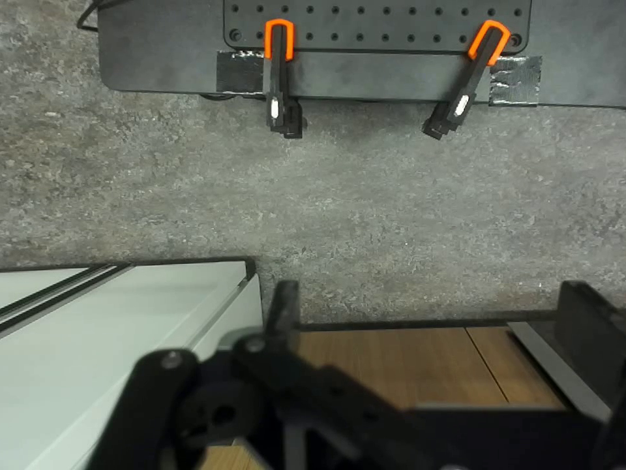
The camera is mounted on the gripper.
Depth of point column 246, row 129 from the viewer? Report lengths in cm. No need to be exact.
About 126 cm.
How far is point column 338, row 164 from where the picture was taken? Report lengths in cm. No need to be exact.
About 125 cm.
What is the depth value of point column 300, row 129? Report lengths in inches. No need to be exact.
About 23 in.
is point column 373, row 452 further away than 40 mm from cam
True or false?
True.
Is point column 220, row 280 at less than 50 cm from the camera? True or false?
False.
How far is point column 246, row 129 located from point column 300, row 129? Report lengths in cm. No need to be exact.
About 72 cm.
